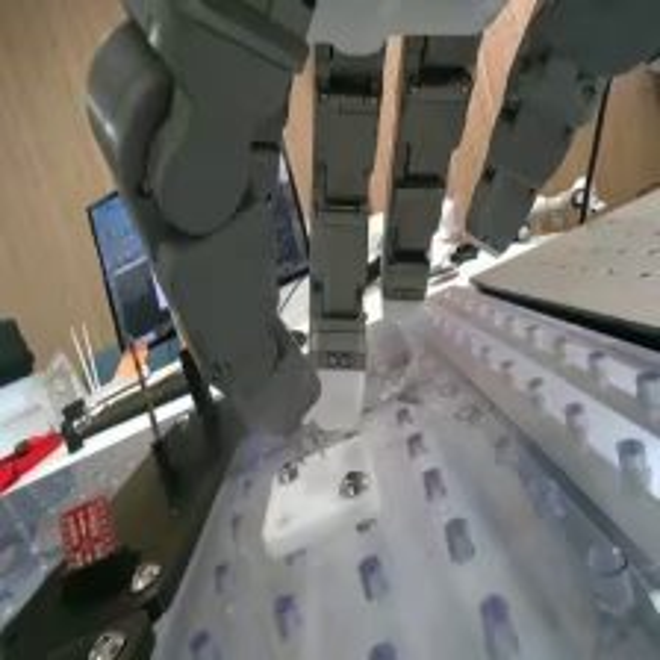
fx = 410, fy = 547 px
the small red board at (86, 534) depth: 147 millimetres
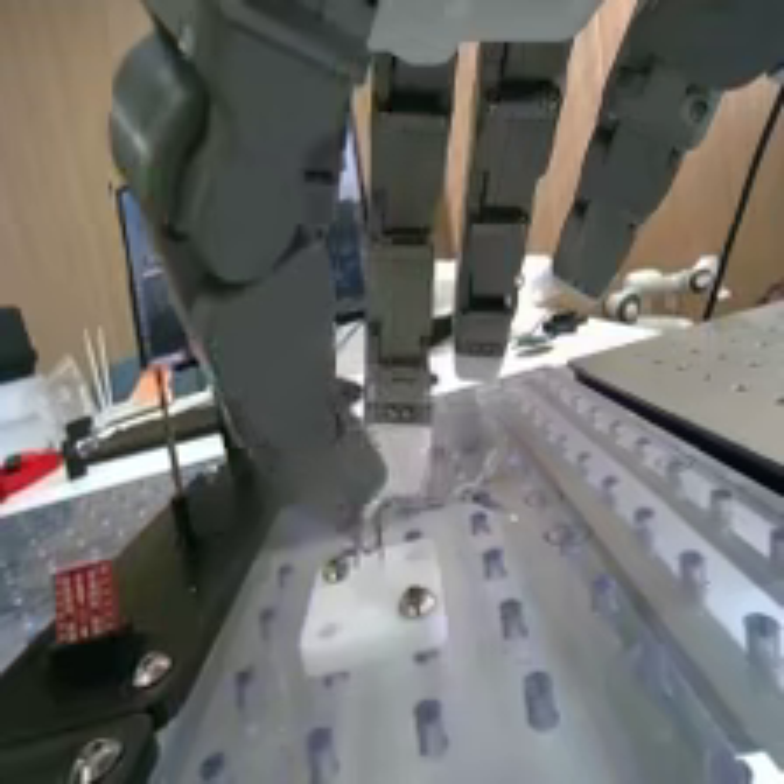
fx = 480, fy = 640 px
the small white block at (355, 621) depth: 129 millimetres
